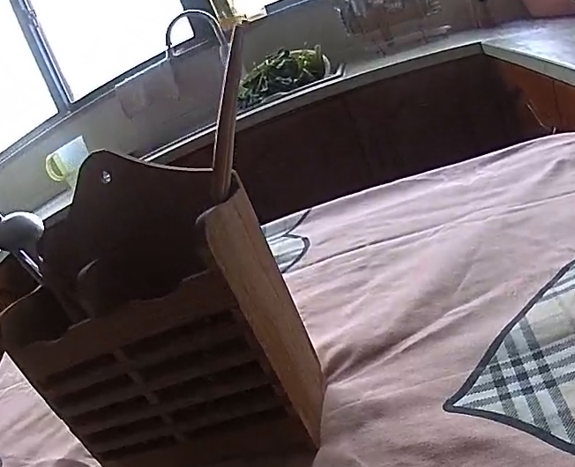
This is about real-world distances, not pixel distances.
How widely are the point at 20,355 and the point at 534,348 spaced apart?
290 millimetres

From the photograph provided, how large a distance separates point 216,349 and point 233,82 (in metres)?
0.13

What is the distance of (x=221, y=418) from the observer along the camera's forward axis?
277 mm

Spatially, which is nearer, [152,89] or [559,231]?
[559,231]

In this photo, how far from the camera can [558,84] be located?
2.539ft

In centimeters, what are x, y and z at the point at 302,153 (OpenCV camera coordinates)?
(3.4, -20.5, 138.5)

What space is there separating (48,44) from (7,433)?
6.742ft

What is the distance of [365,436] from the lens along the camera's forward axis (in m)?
0.27

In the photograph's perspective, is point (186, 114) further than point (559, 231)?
Yes

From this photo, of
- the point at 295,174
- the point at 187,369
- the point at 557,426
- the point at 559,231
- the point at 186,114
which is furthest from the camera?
the point at 186,114

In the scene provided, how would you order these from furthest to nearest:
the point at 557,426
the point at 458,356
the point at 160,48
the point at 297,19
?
1. the point at 160,48
2. the point at 297,19
3. the point at 458,356
4. the point at 557,426

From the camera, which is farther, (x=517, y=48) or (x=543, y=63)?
(x=517, y=48)

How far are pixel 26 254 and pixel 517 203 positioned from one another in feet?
1.25

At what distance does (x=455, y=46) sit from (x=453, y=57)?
0.03 metres

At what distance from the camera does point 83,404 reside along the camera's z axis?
287 mm

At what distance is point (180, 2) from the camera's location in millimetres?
1962

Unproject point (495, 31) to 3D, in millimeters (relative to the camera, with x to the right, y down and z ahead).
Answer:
(522, -585, 1345)

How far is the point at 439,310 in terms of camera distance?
1.120 ft

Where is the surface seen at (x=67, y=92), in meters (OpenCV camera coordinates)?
(-0.933, -0.650, 2.141)

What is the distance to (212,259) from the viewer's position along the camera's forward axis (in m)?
0.24

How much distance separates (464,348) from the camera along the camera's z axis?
29.8cm

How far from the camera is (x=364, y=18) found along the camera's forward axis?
5.158 ft

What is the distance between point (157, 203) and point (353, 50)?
5.168 feet
